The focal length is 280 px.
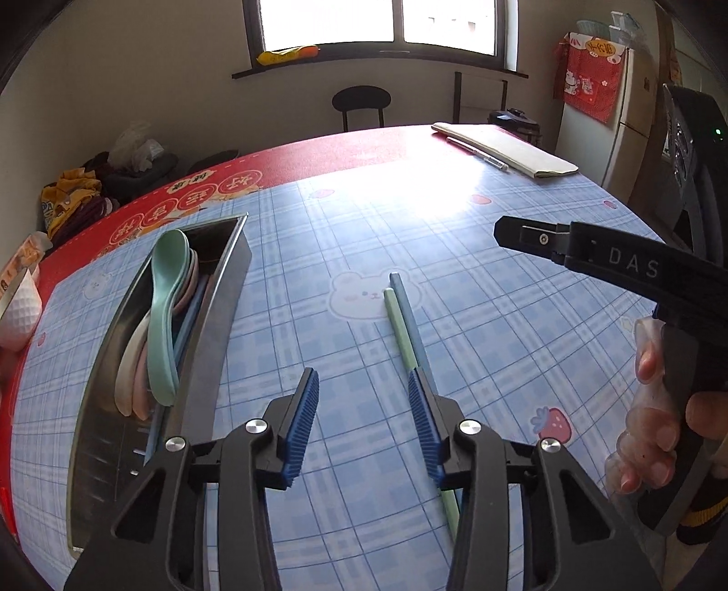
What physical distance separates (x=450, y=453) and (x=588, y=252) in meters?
0.083

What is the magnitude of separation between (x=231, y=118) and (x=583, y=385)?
130.7cm

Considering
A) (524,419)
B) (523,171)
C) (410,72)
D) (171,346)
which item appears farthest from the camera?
(410,72)

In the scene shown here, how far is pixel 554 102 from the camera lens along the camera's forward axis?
3.806 feet

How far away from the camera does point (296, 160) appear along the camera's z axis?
0.400 m

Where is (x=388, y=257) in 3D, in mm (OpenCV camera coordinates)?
(21, -37, 226)

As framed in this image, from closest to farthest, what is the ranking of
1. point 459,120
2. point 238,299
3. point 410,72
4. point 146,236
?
point 238,299 → point 146,236 → point 410,72 → point 459,120

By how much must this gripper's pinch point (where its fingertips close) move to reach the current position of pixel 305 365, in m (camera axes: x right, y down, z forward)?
(-0.034, 0.004, 0.035)

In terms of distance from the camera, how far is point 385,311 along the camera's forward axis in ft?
0.622

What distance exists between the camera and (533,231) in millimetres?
120

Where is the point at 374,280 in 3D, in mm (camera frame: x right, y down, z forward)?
(9, -16, 210)

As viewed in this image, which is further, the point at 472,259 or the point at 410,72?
the point at 410,72

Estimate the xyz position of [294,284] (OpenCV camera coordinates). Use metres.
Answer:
(-0.052, -0.014, 0.212)

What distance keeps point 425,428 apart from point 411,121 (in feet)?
4.689

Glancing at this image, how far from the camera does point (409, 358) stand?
0.159 metres

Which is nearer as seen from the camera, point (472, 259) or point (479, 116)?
point (472, 259)

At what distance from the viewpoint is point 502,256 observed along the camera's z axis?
221mm

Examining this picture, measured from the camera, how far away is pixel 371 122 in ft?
3.528

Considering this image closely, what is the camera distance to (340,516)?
0.107m

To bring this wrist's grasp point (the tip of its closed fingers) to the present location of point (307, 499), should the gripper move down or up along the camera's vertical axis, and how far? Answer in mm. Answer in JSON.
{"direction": "down", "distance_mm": 64}

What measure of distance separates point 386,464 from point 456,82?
1.575 meters

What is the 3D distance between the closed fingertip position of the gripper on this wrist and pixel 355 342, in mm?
46

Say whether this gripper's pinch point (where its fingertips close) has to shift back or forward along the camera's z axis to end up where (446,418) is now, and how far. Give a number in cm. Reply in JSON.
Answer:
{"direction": "back", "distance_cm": 4.6}

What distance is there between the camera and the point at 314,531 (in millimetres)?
101

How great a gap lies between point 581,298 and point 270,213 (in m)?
0.321

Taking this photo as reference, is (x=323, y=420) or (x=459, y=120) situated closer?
(x=323, y=420)

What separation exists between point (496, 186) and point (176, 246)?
36.6 centimetres
